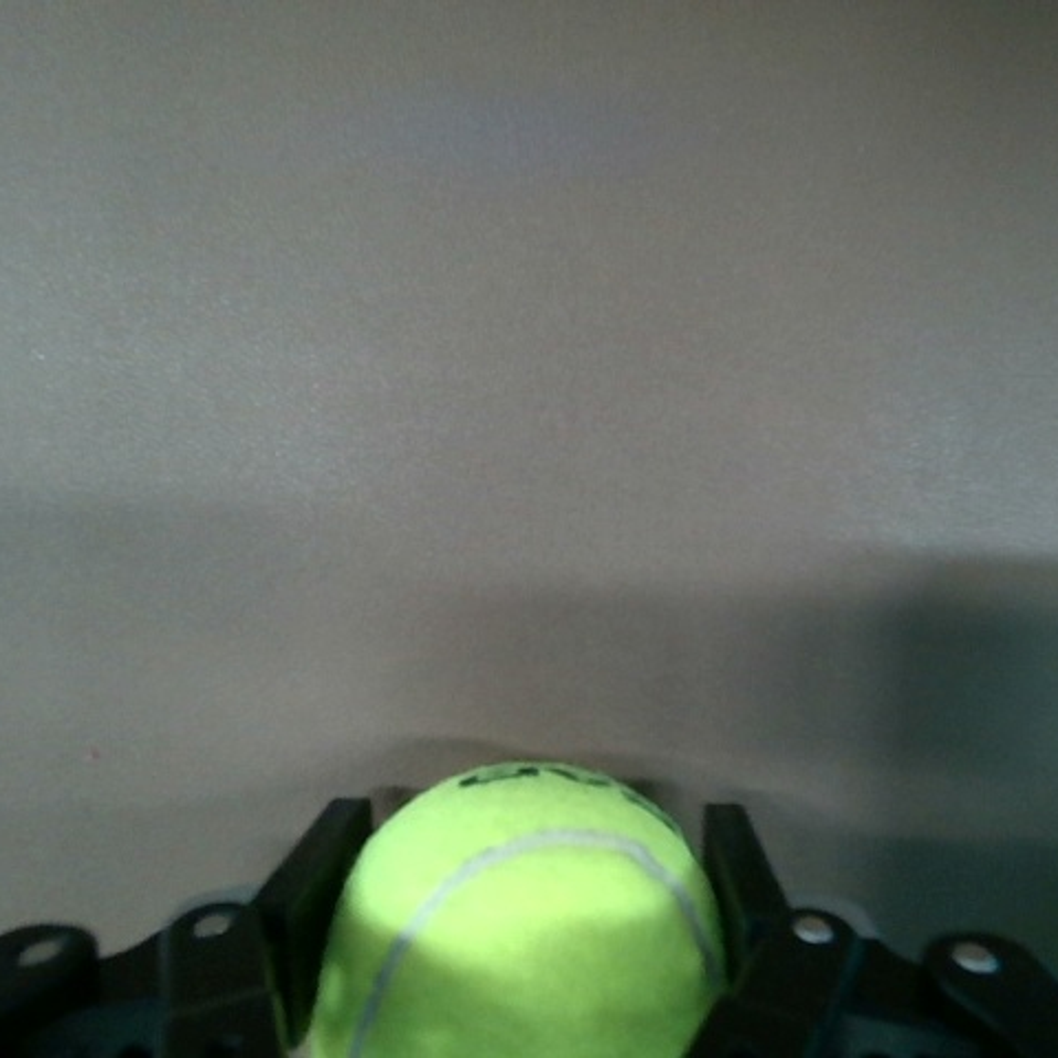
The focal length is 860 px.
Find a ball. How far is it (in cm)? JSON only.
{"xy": [516, 913], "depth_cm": 11.8}
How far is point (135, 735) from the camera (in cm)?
16.0
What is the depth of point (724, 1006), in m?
0.091
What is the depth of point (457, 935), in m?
0.116
